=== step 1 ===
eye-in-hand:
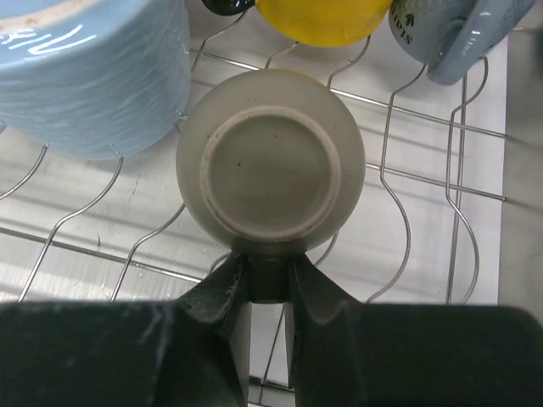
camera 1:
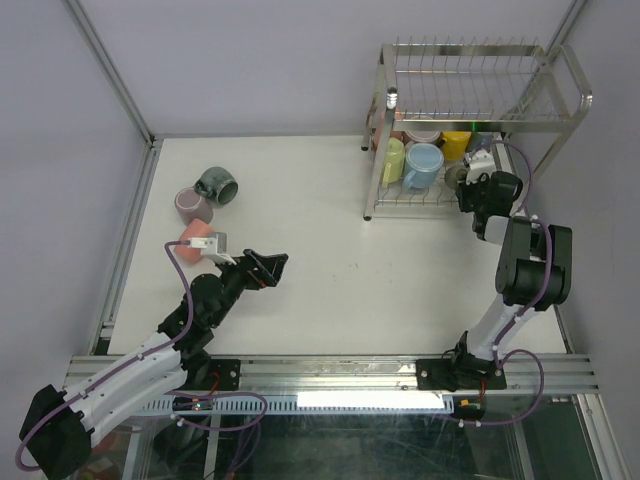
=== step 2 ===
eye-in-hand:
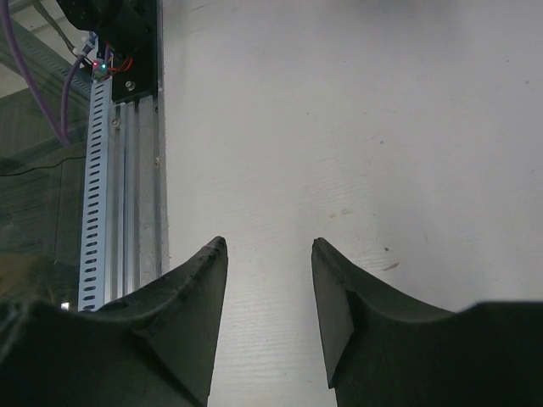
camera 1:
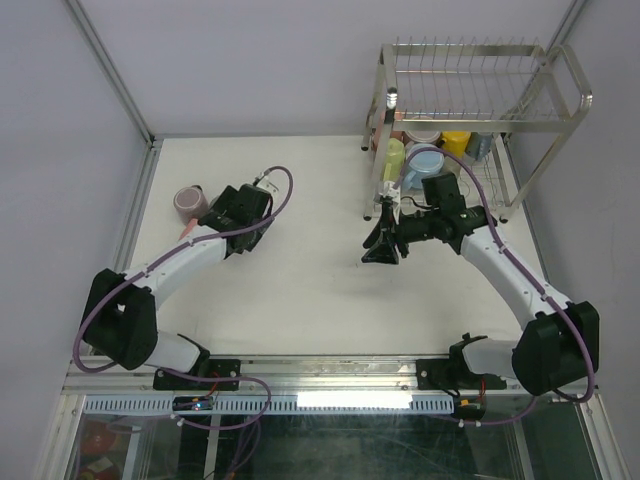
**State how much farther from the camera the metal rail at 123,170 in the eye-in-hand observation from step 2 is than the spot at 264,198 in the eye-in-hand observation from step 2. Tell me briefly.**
The gap is 71 mm.

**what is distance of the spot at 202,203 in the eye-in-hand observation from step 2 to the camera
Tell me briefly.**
Its depth is about 379 mm.

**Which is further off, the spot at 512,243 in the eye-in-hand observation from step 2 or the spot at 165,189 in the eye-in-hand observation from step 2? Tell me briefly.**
The spot at 165,189 in the eye-in-hand observation from step 2 is the more distant one.

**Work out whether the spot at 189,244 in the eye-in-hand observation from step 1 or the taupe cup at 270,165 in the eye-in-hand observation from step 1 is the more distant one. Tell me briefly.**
The spot at 189,244 in the eye-in-hand observation from step 1 is deeper.

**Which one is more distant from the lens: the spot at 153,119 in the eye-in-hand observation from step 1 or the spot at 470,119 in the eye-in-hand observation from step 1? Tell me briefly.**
Looks like the spot at 470,119 in the eye-in-hand observation from step 1.

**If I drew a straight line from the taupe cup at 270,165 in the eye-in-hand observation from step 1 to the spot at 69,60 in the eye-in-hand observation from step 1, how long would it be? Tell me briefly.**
Around 63 mm, point to point.

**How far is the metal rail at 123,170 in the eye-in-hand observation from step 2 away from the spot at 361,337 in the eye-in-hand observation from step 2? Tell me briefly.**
About 426 mm.

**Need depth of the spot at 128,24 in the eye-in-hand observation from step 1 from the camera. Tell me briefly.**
Its depth is about 93 mm.

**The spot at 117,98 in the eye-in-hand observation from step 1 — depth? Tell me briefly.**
Approximately 116 mm.

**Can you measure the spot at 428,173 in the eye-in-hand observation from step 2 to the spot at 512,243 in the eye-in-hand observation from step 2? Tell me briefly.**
Just about 93 mm.

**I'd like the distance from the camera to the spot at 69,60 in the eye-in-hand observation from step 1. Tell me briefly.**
The spot at 69,60 in the eye-in-hand observation from step 1 sits about 90 mm away.

